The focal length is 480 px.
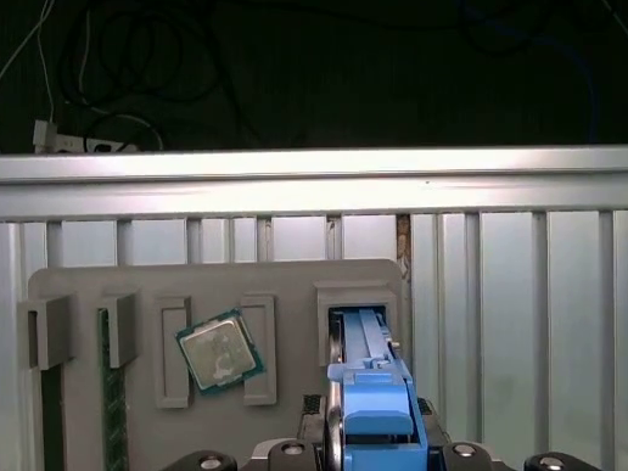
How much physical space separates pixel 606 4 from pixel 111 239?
125.5cm

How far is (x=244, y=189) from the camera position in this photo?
27.8 centimetres

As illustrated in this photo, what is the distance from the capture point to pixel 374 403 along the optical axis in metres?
0.12

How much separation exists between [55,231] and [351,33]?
956mm

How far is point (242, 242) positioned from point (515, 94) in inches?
39.91

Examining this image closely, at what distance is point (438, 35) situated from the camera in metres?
1.08

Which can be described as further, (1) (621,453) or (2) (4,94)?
(2) (4,94)

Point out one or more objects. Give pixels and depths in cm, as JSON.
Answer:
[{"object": "disk", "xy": [373, 413], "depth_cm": 11.9}, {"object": "grey parts holder", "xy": [194, 289], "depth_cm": 26.8}, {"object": "processor chip", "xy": [220, 353], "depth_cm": 25.9}, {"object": "green memory stick", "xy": [106, 402], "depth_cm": 25.6}]

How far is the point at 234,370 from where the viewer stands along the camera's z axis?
260 millimetres

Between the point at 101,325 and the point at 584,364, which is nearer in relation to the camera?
the point at 101,325

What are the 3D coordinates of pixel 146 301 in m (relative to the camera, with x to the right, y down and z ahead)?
(-0.091, 0.036, 0.268)

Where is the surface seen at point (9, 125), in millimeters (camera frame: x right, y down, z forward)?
(-694, -250, 1121)

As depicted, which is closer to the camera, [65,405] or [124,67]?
[65,405]

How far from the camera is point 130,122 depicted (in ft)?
3.63

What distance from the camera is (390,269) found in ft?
0.89

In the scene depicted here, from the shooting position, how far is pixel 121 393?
26.9 cm

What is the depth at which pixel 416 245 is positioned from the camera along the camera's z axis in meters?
0.28

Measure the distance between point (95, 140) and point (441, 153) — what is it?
1.01m
